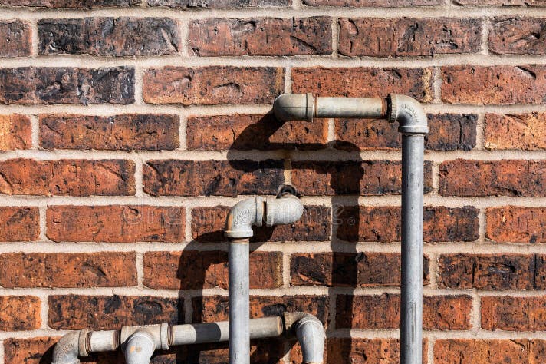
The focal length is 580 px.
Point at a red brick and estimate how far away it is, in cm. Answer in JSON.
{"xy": [392, 230], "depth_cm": 82.9}
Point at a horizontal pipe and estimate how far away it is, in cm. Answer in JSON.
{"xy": [222, 331], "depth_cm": 81.1}
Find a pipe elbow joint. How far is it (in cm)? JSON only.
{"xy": [310, 342], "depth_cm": 76.5}
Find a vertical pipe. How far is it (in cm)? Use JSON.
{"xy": [412, 272], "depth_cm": 77.0}
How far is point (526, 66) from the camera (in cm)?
81.3
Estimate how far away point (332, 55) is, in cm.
81.6
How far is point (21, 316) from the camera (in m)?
0.834
